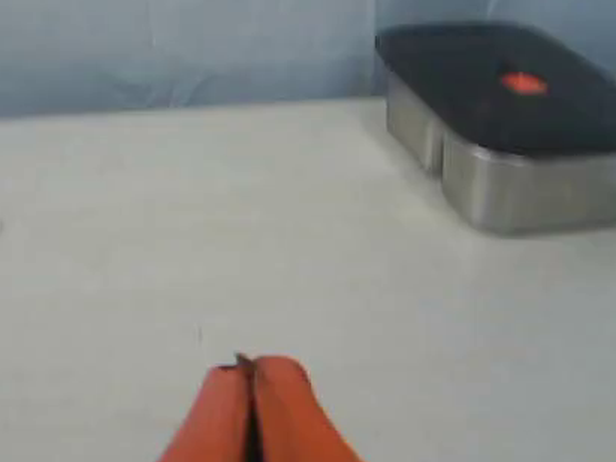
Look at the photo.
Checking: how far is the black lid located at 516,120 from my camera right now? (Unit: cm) 51.0 centimeters.
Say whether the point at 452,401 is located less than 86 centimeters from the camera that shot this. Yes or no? Yes.
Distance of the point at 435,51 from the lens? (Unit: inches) 24.5 inches.
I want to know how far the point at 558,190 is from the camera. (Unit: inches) 20.0 inches.
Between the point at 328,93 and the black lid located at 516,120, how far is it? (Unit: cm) 28.1 centimeters.
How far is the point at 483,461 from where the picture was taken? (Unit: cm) 35.5 centimeters.
